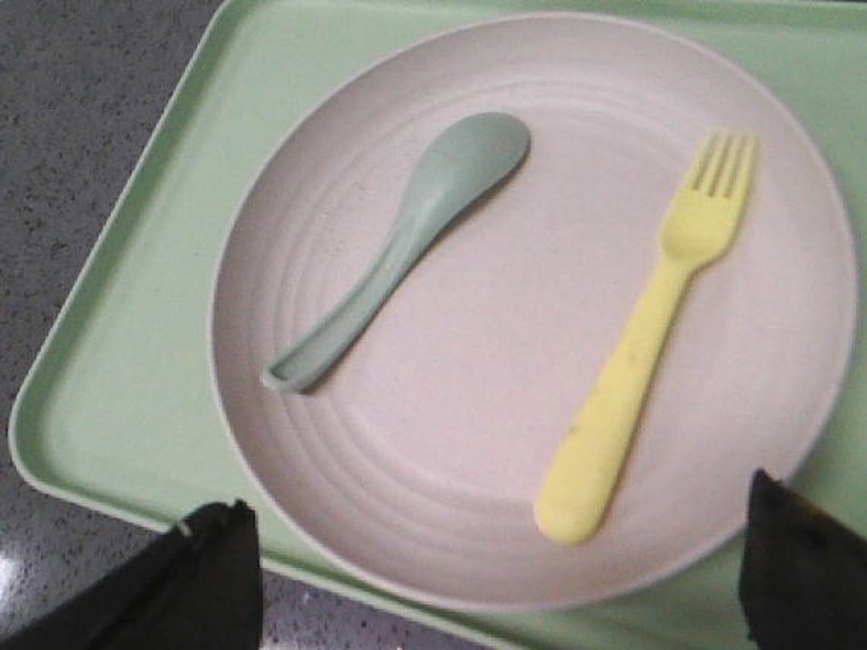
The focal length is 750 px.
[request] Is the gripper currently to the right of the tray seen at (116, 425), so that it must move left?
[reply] yes
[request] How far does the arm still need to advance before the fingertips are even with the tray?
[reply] 17.1 centimeters
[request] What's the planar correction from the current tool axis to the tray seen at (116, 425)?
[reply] 15.0 centimeters left and 6.4 centimeters down
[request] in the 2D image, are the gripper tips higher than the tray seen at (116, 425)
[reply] no
